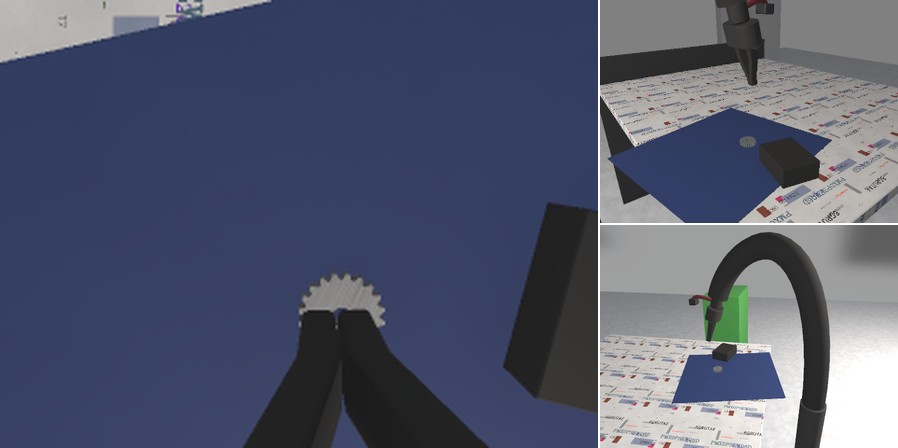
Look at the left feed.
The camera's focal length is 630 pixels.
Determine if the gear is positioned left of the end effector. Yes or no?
No.
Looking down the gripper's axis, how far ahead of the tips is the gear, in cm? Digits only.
13.1
